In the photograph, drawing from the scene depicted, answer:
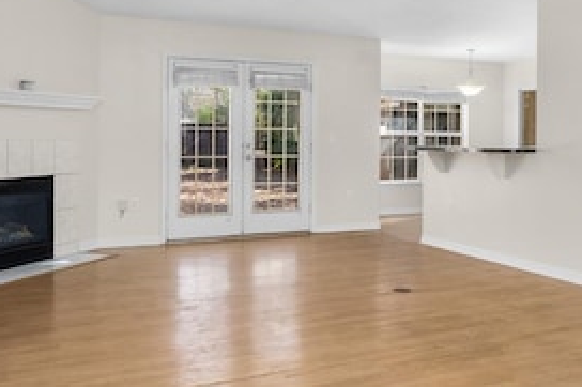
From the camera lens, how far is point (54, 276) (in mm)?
5736

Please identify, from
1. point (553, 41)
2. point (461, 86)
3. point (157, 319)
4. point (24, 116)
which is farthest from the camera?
point (461, 86)

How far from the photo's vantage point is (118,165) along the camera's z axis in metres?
7.30

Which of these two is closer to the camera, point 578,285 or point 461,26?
point 578,285

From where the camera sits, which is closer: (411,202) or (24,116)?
(24,116)

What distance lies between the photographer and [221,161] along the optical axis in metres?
7.80

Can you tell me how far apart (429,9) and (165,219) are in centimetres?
389

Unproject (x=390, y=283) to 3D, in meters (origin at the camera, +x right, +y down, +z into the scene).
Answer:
(0.83, 0.72, 5.22)

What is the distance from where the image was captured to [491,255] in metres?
6.00

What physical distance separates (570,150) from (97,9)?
5033 millimetres

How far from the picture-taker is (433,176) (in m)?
7.06

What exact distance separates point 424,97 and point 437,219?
3474 millimetres

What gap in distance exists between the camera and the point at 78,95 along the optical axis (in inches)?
261

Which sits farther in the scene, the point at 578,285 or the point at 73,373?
the point at 578,285

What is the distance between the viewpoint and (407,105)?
32.3ft

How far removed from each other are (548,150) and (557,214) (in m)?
0.55

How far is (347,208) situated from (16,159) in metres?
3.96

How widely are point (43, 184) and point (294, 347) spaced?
368cm

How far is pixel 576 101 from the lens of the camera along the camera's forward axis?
4895 mm

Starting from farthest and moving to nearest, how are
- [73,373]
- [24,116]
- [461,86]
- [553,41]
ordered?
1. [461,86]
2. [24,116]
3. [553,41]
4. [73,373]

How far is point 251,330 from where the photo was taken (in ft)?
13.1

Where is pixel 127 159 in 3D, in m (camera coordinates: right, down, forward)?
(-1.77, -0.40, 7.34)

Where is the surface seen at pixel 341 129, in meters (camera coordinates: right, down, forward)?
(0.68, -0.84, 8.20)
